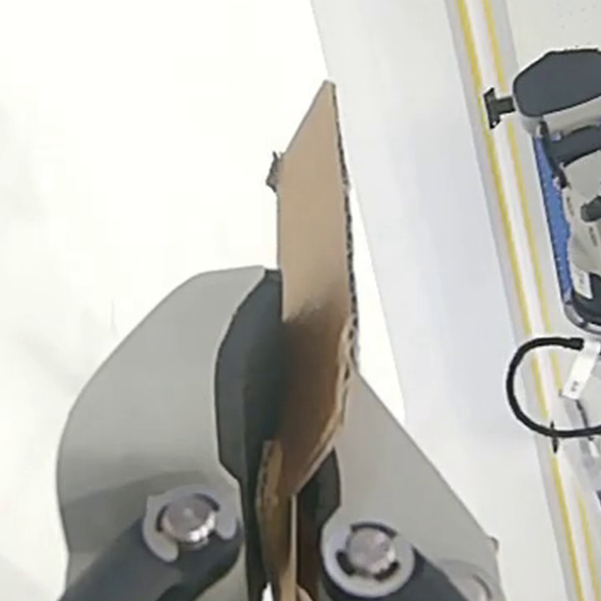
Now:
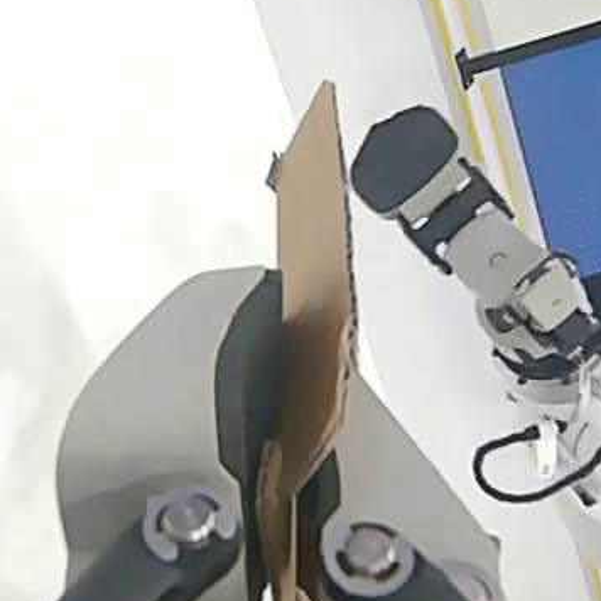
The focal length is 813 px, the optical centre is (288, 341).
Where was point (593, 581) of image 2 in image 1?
out of view
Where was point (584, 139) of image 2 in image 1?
out of view
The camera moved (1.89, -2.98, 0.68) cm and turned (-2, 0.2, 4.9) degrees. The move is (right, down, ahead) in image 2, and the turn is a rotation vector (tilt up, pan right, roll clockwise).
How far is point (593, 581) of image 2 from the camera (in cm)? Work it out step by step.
Match in image 1: out of view, so can't triangulate
Depth ~ 390.8 cm
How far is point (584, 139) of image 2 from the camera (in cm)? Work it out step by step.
Match in image 1: out of view, so can't triangulate
Depth ~ 301.9 cm
